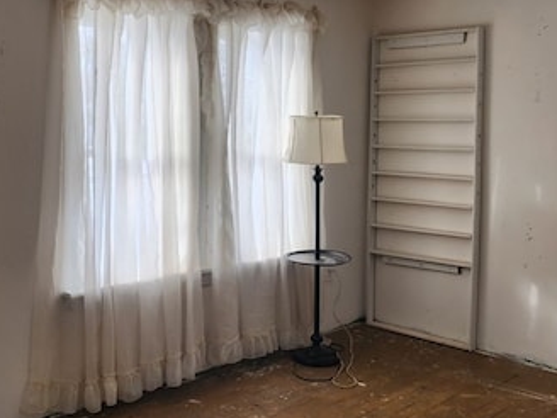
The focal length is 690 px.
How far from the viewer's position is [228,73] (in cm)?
380

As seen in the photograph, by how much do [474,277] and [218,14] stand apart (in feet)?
7.49

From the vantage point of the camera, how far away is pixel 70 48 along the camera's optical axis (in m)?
3.07

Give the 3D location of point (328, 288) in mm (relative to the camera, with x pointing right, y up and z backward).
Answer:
(335, -536, -4715)

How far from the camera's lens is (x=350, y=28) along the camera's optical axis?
183 inches

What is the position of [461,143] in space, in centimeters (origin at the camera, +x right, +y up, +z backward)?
(114, 41, -442)

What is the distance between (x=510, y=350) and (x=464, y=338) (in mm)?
289

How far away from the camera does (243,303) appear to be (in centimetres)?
405

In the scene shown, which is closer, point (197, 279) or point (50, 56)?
point (50, 56)

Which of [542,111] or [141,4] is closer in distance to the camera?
[141,4]

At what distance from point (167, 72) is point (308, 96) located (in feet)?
3.68

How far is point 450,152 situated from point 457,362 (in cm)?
131

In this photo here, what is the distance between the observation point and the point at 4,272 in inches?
118

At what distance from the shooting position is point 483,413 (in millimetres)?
3464

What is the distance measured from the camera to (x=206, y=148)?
12.3 ft

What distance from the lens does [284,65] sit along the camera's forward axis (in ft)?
13.6

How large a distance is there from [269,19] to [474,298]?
7.09ft

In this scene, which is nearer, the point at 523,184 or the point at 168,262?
the point at 168,262

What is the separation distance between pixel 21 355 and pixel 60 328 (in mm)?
211

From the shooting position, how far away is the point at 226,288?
3.89 m

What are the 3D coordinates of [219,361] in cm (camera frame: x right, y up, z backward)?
(-34, -86, -389)

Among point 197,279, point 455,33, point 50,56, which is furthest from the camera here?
point 455,33

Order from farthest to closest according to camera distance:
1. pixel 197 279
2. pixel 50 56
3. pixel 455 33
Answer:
pixel 455 33 → pixel 197 279 → pixel 50 56
